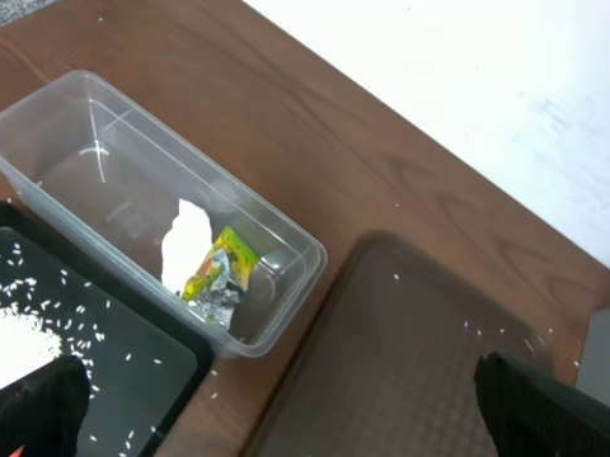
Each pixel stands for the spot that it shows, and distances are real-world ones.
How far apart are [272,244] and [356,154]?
0.229m

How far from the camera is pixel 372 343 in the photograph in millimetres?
480

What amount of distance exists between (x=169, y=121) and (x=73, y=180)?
0.143 metres

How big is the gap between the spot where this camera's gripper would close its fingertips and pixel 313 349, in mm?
372

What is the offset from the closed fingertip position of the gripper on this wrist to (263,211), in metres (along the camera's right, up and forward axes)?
(-0.036, 0.051, 0.321)

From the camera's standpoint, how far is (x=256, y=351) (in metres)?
0.340

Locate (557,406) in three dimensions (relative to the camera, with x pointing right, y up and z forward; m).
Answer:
(0.043, -0.030, 0.072)

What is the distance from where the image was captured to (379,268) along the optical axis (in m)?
0.528

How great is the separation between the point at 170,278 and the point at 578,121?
543 mm

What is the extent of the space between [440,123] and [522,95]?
120 mm

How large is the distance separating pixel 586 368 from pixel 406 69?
477 millimetres

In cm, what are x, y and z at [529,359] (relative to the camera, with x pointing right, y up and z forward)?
(28.7, -16.9, 54.1)

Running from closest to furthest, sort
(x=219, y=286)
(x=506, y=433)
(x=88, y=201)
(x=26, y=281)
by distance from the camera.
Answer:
(x=506, y=433), (x=219, y=286), (x=26, y=281), (x=88, y=201)

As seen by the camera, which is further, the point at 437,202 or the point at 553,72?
the point at 437,202

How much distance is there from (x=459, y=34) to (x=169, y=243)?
451 mm

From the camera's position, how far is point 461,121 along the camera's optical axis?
62.7 centimetres

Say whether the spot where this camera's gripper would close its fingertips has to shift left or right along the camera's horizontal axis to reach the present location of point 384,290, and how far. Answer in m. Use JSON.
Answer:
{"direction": "right", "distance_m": 0.103}

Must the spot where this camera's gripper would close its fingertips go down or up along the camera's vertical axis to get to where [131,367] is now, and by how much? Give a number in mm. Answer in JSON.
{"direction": "down", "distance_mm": 99}

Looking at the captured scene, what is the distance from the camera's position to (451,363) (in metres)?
0.502

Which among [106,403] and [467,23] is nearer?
[106,403]

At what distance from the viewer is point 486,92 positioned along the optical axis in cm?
57.9

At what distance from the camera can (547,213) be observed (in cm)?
66.2

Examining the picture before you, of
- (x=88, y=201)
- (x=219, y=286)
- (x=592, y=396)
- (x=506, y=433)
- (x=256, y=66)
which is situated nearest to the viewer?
(x=506, y=433)

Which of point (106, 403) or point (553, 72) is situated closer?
point (106, 403)

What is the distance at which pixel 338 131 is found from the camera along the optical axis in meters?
0.615

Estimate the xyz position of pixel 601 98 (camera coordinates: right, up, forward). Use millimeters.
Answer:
(360, 158, 516)

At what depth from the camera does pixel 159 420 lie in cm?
37.2
